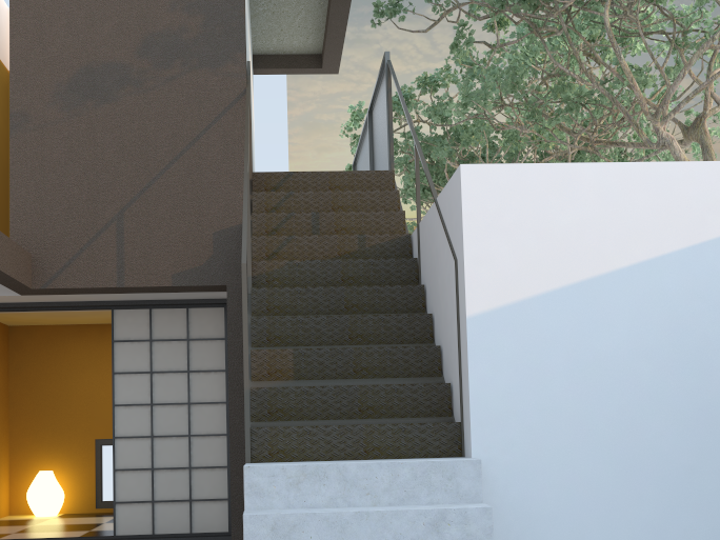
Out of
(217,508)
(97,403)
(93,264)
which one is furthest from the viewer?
(97,403)

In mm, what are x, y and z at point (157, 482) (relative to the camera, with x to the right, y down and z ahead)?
(-1627, 1703, 7285)

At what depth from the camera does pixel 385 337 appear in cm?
565

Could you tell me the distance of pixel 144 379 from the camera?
24.3ft

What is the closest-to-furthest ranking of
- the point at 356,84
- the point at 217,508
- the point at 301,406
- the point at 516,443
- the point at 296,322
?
the point at 516,443 < the point at 301,406 < the point at 296,322 < the point at 217,508 < the point at 356,84

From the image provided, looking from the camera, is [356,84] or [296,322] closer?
[296,322]

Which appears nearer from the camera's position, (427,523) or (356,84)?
(427,523)

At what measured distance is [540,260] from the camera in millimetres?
4861

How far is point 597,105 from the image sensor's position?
8.33 metres

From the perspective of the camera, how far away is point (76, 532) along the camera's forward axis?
7.80 meters

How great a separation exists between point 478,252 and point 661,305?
99 centimetres

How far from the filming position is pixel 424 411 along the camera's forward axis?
509cm

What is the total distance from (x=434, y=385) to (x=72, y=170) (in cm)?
338

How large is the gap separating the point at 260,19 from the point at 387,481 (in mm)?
6695

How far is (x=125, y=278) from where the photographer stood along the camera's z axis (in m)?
6.77

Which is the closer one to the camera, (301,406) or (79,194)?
(301,406)

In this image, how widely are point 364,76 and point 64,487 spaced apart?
1251 cm

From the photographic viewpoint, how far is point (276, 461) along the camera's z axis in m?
4.73

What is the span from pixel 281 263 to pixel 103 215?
156 centimetres

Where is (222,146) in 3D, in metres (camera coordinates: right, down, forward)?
(-1.03, -0.91, 7.01)

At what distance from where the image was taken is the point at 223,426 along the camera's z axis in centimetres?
741

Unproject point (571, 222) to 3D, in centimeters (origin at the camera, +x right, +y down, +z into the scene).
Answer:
(109, -24, 491)

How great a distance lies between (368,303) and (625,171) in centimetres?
178
